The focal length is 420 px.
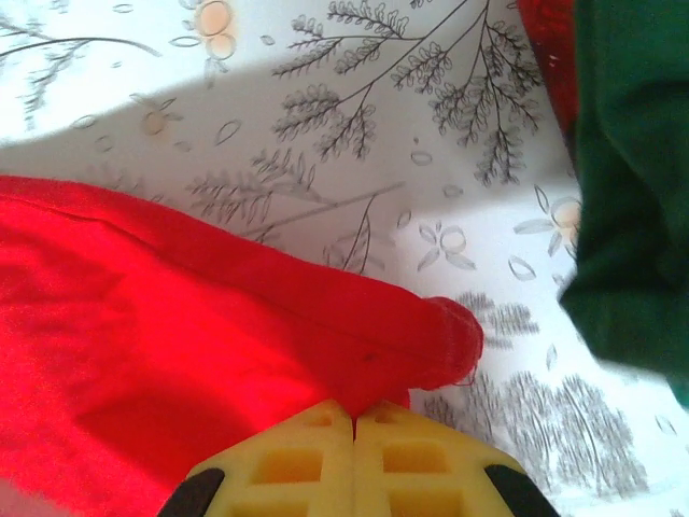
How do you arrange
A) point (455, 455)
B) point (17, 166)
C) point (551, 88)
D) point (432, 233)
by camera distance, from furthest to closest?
point (17, 166) → point (432, 233) → point (551, 88) → point (455, 455)

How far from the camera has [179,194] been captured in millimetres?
156

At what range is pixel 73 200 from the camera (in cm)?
14.8

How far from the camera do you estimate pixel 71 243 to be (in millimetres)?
154

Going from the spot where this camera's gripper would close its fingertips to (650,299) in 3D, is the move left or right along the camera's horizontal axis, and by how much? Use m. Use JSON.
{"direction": "right", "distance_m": 0.051}

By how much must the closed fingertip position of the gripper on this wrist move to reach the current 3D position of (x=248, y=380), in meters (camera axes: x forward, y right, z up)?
(0.053, -0.036, -0.007)

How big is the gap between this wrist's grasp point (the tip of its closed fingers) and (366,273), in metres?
0.062

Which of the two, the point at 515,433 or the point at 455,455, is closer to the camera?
the point at 455,455

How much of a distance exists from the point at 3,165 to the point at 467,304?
18.9 centimetres

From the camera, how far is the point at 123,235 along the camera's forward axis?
0.470 ft

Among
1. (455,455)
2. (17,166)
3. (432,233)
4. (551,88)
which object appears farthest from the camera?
(17,166)

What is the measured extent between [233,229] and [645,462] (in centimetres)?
16.3

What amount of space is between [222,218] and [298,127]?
4.3 cm

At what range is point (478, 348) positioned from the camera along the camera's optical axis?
0.453 feet

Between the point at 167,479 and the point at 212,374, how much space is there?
4.8 centimetres

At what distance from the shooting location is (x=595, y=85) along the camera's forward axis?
0.083 m

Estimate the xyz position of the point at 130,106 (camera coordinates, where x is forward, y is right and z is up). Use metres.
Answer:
(0.155, -0.081, 0.057)

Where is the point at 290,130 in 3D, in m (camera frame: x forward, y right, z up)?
(0.146, -0.020, 0.044)

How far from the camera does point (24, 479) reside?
18.0 cm

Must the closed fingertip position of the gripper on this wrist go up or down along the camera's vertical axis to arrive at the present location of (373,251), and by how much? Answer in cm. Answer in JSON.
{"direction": "up", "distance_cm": 3.8}

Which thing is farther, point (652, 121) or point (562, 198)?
point (562, 198)

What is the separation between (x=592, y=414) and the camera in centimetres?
14.0

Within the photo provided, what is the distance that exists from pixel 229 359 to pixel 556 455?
118mm

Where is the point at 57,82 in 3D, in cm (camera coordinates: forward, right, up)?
(15.9, -11.1, 6.7)

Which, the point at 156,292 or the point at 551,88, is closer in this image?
the point at 551,88

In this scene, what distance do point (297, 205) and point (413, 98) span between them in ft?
0.174

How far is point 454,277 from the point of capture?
142mm
